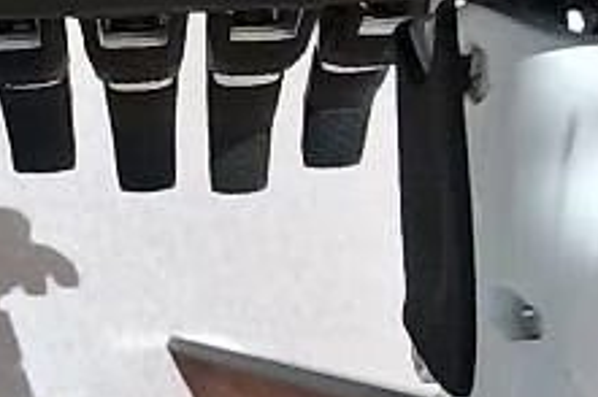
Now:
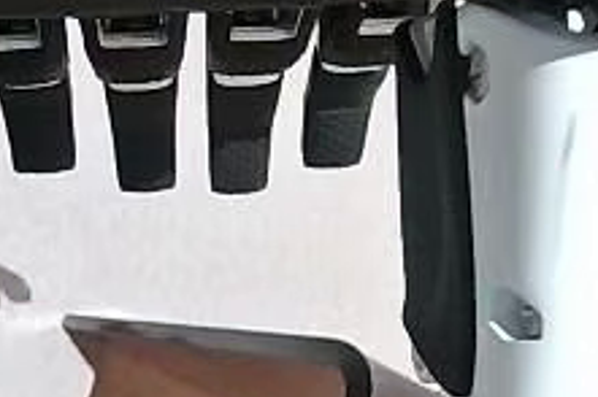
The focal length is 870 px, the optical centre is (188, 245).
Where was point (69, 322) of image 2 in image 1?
[174, 344]
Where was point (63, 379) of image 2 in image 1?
out of view
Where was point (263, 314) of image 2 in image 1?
[369, 358]
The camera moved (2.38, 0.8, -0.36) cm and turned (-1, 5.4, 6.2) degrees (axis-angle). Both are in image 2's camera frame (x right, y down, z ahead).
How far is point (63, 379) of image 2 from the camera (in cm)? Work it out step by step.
In image 1: out of view, so can't triangulate
Depth ≈ 59.3 cm
